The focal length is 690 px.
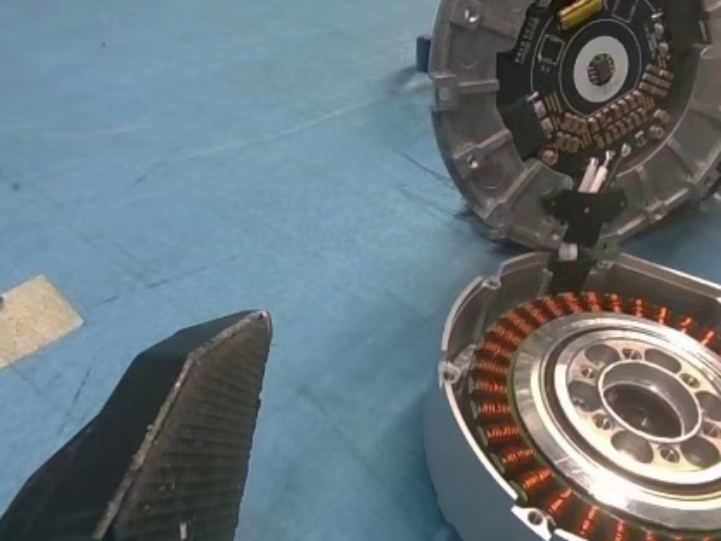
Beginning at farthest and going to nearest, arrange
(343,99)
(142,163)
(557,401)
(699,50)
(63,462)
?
(343,99), (142,163), (699,50), (557,401), (63,462)

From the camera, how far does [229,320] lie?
0.095m

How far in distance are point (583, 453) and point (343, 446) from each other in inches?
2.24

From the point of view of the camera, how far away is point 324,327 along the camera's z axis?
0.193 meters

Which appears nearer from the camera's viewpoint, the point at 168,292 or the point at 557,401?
the point at 557,401

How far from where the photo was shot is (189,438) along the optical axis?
0.245 feet

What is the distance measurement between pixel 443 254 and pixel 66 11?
24.8cm

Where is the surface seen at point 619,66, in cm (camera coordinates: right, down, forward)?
(7.1, -5.6, 18.2)

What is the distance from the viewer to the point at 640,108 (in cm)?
18.8

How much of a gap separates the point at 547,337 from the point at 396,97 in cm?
18.6

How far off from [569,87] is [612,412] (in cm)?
9.1

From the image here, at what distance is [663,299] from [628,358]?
30mm

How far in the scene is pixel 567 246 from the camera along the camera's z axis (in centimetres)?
17.9

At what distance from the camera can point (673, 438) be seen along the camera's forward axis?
0.138 meters

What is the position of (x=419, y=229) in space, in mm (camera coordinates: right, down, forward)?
(20, -14, 234)

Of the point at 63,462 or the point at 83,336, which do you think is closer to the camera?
the point at 63,462

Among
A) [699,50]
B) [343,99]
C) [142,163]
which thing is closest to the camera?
[699,50]

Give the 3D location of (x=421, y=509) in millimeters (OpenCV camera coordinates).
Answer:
(14, 54, 152)

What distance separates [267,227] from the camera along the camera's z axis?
0.227m

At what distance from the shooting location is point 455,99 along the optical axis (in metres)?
0.177

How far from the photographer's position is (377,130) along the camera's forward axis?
0.942 feet

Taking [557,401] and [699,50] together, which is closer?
[557,401]

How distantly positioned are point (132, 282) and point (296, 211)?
0.198 ft
